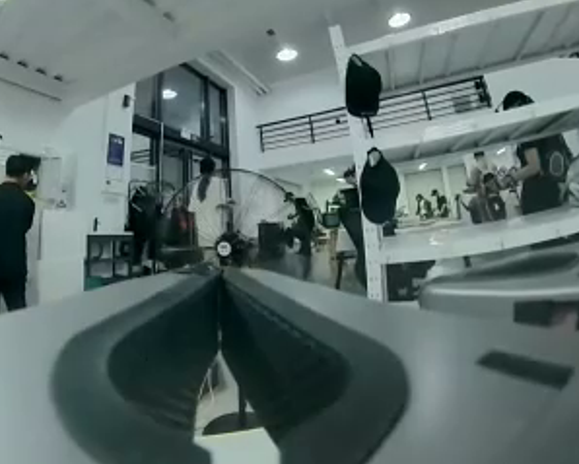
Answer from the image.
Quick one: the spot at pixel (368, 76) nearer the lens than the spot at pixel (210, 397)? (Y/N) Y
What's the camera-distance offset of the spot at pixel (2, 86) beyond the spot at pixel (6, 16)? ~0.64 m
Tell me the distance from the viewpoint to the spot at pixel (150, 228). ~3.70 m
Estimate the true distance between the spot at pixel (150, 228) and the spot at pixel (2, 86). ~2.54 m
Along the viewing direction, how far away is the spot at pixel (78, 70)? ~2.32 m
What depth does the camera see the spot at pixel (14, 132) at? ~2.10 m
